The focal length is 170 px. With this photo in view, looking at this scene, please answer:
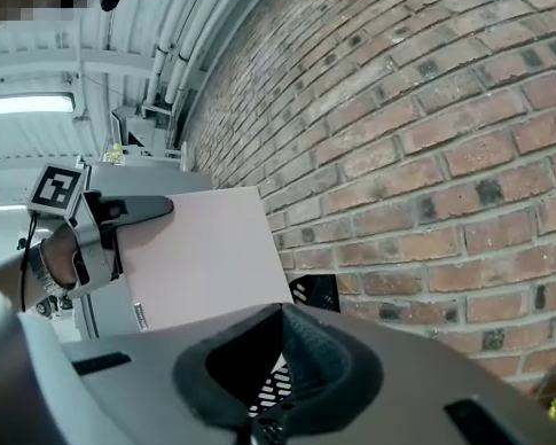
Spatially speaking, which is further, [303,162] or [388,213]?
[303,162]

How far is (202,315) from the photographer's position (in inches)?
8.36

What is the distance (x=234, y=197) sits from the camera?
0.293 m

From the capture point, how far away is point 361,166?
1.004 ft

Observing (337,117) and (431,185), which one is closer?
(431,185)

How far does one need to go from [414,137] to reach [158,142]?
229.2 cm

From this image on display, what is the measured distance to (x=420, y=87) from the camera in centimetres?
20.0

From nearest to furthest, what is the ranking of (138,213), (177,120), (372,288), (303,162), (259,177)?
(138,213) < (372,288) < (303,162) < (259,177) < (177,120)

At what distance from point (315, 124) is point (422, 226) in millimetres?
322

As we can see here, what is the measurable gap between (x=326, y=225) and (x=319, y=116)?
26.3 cm

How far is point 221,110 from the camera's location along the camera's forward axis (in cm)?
83.0

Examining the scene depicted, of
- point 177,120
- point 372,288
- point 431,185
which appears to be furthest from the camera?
point 177,120

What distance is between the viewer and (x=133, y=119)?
1276mm

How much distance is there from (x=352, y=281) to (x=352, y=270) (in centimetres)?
2.5

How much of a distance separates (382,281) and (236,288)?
25.7cm

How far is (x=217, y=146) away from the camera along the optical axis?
857 mm

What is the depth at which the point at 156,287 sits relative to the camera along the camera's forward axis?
19.3 centimetres

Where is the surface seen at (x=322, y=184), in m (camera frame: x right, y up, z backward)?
(0.101, 0.087, -0.378)

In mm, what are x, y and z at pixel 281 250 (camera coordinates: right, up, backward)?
(10, -81, -496)

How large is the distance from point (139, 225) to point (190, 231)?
7.3cm

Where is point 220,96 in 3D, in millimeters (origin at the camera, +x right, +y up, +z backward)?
(-339, 732, -856)

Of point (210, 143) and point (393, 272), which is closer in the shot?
point (393, 272)

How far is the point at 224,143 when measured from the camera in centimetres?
79.0
